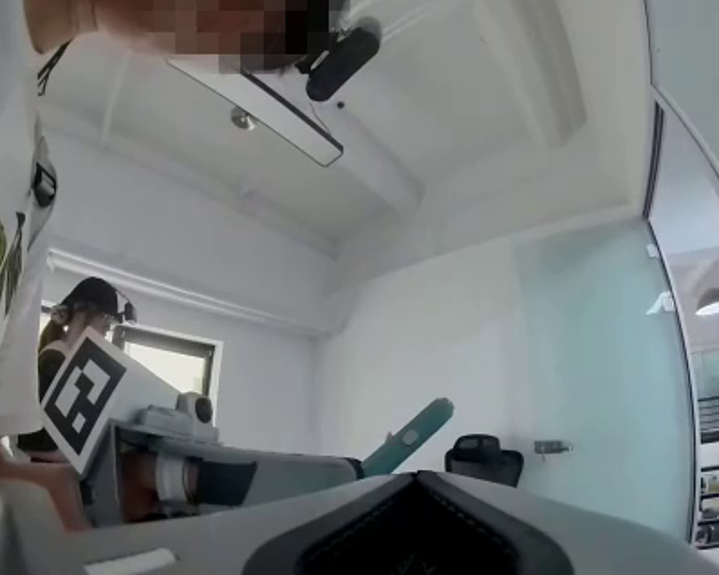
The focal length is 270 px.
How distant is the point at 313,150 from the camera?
188.7cm

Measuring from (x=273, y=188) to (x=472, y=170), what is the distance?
79.23 inches

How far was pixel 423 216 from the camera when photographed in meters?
2.706

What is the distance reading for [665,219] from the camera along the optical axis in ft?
3.487

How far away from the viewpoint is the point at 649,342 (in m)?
0.965

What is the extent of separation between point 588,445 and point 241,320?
3.003 metres

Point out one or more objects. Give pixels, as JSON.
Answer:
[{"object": "knife", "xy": [409, 431]}]

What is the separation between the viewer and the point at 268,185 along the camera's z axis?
9.417ft

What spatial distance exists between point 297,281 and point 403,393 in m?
1.684

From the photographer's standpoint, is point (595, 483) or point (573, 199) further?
point (573, 199)

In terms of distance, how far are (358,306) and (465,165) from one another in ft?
5.863

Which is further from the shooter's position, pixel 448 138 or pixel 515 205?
pixel 448 138

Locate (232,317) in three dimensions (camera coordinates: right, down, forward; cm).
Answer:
(-122.9, 25.3, 261.1)

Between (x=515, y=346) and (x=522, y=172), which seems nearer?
(x=515, y=346)

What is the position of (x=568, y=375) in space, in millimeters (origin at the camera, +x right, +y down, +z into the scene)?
(1213, 483, 1239)

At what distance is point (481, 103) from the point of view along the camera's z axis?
2029 millimetres

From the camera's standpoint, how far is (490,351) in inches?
65.14

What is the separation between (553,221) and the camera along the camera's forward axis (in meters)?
1.714
